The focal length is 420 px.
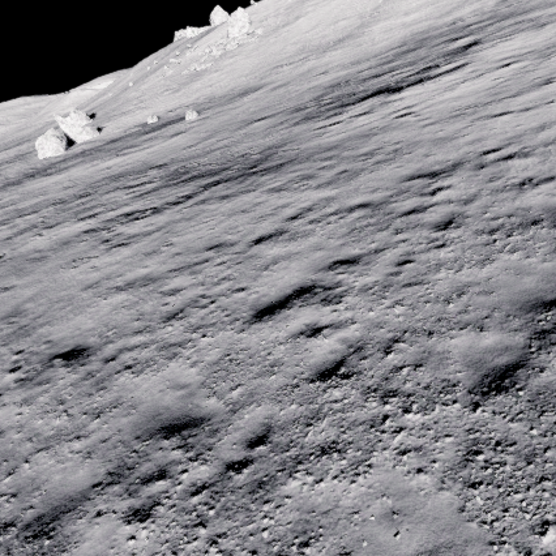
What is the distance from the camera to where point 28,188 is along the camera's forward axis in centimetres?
3051

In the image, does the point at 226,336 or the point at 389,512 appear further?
the point at 226,336

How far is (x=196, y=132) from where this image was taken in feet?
91.6

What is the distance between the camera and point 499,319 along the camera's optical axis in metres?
5.65

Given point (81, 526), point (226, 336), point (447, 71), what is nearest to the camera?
point (81, 526)

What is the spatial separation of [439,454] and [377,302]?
9.57 ft

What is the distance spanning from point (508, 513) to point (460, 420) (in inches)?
41.2

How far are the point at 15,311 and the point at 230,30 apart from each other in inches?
2154

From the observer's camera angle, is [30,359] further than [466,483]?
Yes

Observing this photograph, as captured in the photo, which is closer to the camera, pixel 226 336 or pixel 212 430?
pixel 212 430

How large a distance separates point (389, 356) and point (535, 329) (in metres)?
1.94

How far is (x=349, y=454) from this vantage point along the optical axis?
4.79 m

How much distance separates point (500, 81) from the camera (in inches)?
593

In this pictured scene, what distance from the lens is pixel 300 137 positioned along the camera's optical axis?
17.7m

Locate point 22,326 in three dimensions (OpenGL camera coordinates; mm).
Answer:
(-6304, -1184, -11018)

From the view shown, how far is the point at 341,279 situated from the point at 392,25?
3887 cm

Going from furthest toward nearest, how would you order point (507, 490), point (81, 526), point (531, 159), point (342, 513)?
1. point (531, 159)
2. point (81, 526)
3. point (342, 513)
4. point (507, 490)

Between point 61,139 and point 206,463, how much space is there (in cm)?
4415

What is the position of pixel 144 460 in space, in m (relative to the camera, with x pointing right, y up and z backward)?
(-1.76, -2.42, -5.87)

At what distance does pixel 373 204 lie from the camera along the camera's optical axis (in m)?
10.1

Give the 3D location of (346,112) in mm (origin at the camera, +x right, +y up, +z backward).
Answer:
(3217, 7653, -18755)

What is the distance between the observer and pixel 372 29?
38.5 m

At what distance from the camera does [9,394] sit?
8520 millimetres
